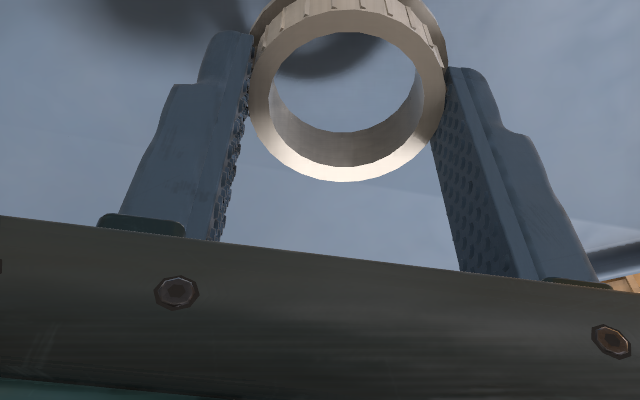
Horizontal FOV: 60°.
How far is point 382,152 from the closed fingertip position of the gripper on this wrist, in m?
0.02

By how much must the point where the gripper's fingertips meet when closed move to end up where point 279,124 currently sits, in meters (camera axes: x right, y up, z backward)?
(-0.018, -0.011, -0.001)

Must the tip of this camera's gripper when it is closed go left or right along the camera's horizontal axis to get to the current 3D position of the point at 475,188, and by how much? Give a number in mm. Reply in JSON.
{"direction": "right", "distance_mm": 25}

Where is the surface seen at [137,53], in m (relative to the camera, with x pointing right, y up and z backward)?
(-0.061, 0.049, -0.185)

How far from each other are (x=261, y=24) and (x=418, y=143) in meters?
0.05

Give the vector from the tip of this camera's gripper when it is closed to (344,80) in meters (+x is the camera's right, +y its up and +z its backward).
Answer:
(0.002, 0.010, -0.042)

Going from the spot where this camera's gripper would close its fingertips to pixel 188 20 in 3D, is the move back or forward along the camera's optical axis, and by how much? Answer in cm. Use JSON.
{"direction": "forward", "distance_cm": 2.8}

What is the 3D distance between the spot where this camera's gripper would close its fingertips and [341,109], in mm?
49

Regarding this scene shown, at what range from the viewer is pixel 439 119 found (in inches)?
5.67

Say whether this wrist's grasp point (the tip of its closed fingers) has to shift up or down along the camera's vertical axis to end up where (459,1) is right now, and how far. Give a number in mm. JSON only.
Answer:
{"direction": "up", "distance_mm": 30}

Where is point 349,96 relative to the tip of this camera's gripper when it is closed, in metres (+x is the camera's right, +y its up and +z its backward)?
(0.004, 0.005, -0.046)

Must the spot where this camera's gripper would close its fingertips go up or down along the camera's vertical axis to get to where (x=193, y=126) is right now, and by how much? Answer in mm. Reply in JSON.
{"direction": "down", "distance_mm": 17}

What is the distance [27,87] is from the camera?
193 millimetres

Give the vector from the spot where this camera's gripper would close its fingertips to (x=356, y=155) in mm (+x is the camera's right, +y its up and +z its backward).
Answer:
(4, -19, -8)

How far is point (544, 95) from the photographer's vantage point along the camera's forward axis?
19.4 cm

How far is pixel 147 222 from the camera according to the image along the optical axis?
0.08m

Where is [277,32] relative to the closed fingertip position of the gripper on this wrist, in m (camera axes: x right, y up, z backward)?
(-0.017, 0.008, 0.018)

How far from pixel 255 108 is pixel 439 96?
0.05 m

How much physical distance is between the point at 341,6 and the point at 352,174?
4.7cm

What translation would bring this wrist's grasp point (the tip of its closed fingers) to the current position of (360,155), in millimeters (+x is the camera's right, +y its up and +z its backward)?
(5, -19, -8)
